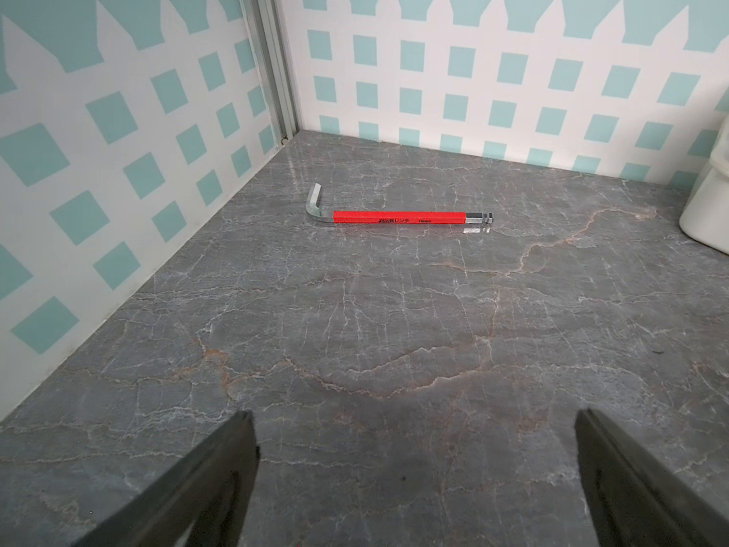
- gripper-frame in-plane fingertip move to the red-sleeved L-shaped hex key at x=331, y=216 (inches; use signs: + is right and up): (-2.9, -0.9)
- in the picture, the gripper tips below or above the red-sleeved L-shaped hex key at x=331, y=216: below
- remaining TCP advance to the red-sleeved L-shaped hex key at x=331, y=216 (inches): 8.8
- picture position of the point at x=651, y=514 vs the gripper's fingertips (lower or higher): lower
